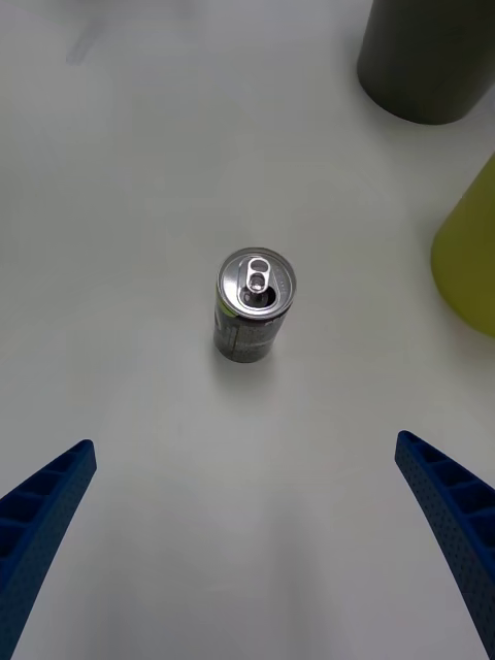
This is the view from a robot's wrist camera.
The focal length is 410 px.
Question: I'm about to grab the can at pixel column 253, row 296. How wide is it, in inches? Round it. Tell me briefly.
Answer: Probably around 2 inches.

